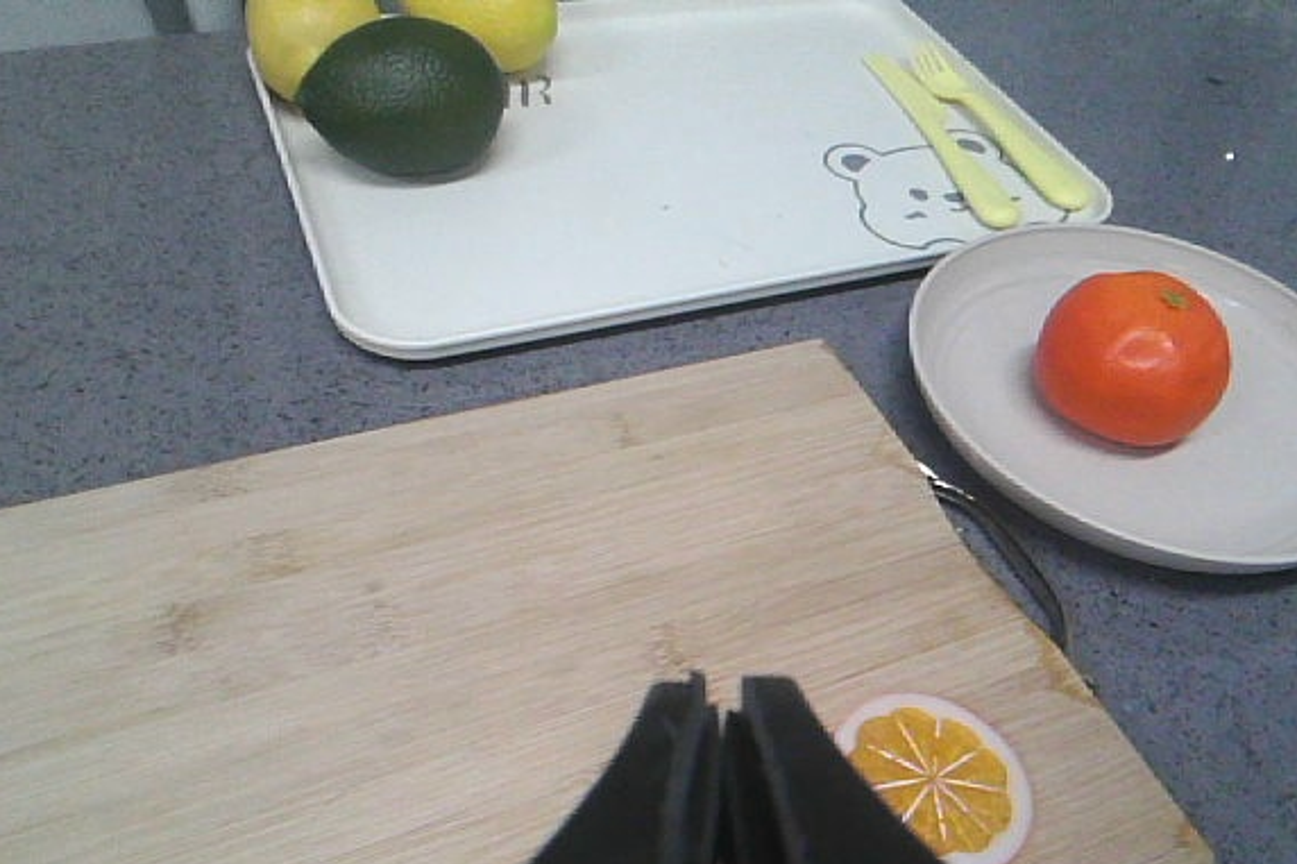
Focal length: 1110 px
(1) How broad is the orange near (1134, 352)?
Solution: Maybe 71 mm.
